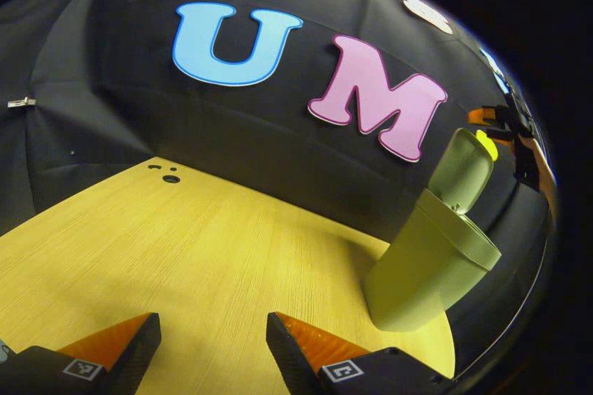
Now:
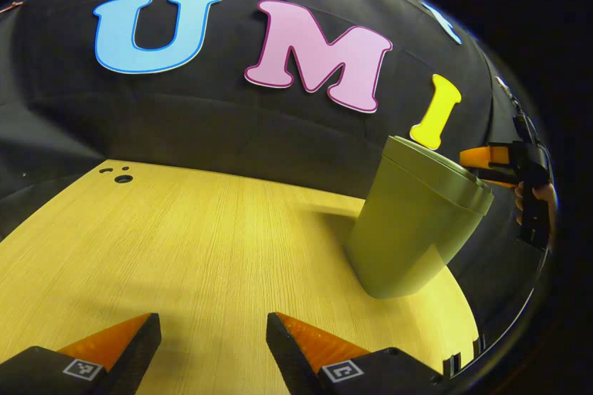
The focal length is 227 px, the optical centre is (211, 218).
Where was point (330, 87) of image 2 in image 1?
[382, 131]
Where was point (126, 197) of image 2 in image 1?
[173, 197]
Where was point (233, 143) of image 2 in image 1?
[282, 167]
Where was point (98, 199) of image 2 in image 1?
[145, 193]
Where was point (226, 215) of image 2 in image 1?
[263, 233]
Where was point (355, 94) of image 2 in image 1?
[403, 142]
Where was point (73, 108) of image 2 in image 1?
[137, 101]
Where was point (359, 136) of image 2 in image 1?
[397, 182]
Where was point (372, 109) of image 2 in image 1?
[415, 158]
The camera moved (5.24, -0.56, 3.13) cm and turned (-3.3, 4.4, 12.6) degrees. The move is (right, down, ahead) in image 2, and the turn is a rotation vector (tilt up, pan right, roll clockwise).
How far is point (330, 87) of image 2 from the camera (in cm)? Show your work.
Match in image 1: (382, 131)
Lens distortion: too large to triangulate
Estimated depth ≈ 40.3 cm
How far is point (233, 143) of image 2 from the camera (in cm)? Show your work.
Match in image 1: (282, 167)
Lens distortion: too large to triangulate
Estimated depth ≈ 57.9 cm
